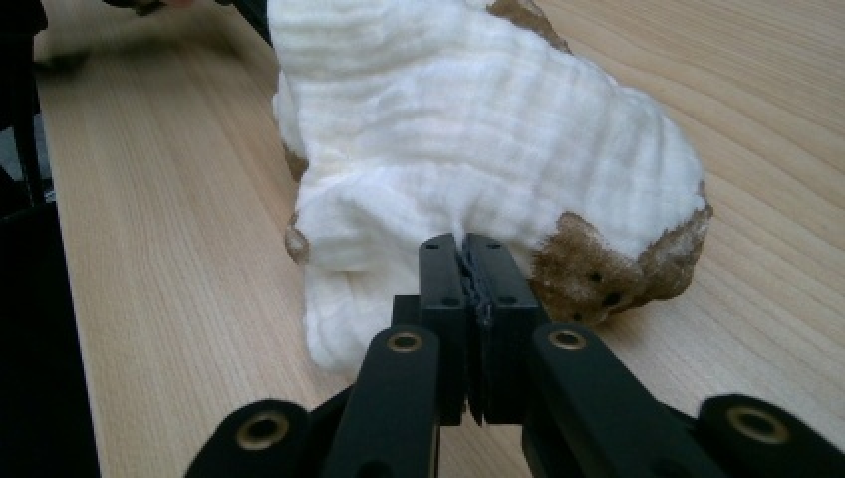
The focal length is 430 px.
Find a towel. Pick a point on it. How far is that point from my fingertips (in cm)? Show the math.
Where the fingertips would meet: pixel (455, 272), depth ≈ 11.2 cm
Towel: pixel (461, 132), depth ≈ 10.8 cm
Ahead = object depth - fingertip depth = 10.8 - 11.2 = -0.4 cm
Right of the fingertips ≈ 0.1 cm
Down from the fingertips ≈ -3.5 cm
Total distance = sqrt(ahead^2 + right^2 + down^2) = sqrt((-0.4)^2 + 0.1^2 + (-3.5)^2) = 3.5 cm
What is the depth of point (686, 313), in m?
0.12
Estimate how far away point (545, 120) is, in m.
0.10
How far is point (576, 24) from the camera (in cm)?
20.3
